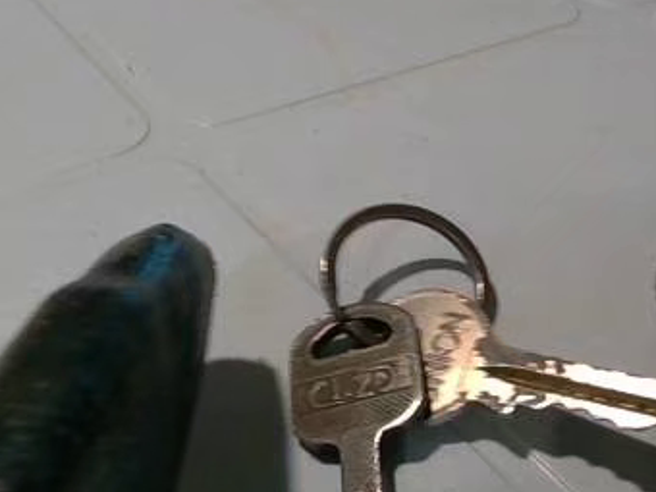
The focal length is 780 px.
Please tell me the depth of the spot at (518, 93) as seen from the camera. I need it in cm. Roughly 16.5 cm from the viewpoint.
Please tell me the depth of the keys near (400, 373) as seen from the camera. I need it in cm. Roughly 10.2 cm from the viewpoint.
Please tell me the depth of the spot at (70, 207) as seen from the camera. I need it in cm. Roughly 14.6 cm from the viewpoint.
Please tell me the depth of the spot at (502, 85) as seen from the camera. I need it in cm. Roughly 16.7 cm from the viewpoint.
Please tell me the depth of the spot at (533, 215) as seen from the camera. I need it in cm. Roughly 13.3 cm from the viewpoint.
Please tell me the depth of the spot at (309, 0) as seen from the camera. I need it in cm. Roughly 20.7 cm from the viewpoint.
